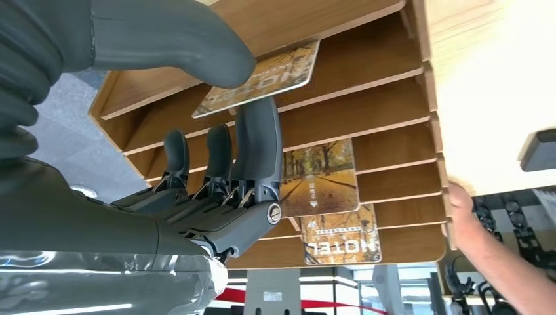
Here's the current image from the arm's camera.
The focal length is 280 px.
Depth of the spot at pixel [297, 249] from the viewer?

Seen from the camera, the spot at pixel [297, 249] lies at a depth of 5.5 inches.

